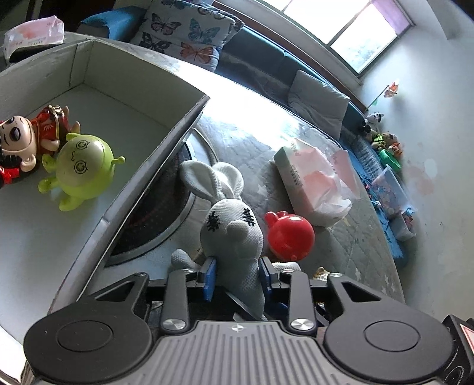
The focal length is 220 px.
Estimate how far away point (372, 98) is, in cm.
204.0
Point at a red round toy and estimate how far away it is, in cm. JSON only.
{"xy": [290, 237], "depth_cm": 20.7}
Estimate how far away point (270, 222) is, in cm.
23.0
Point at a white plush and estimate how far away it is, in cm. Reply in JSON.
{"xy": [231, 233], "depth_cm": 13.7}
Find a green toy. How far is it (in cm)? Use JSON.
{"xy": [84, 165], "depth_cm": 11.7}
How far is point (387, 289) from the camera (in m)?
0.34
